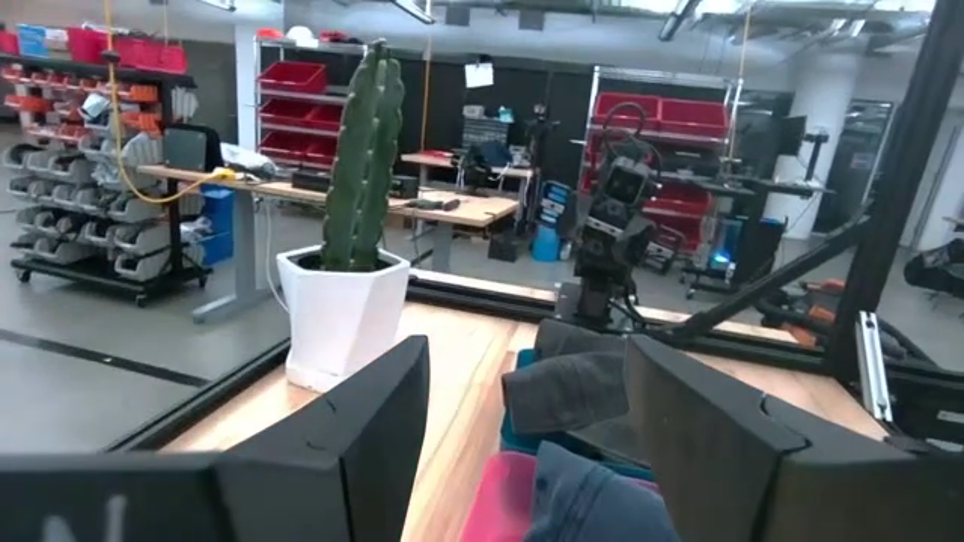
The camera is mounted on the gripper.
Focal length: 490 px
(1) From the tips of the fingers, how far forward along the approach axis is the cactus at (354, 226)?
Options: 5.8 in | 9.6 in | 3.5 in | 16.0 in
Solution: 16.0 in
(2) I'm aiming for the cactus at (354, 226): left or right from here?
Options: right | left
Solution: left
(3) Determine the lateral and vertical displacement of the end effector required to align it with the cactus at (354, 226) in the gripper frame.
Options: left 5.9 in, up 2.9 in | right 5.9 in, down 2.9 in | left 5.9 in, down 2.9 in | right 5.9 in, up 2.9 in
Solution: left 5.9 in, down 2.9 in
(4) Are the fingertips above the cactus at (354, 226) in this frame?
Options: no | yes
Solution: no
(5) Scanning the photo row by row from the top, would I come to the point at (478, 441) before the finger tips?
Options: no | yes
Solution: no
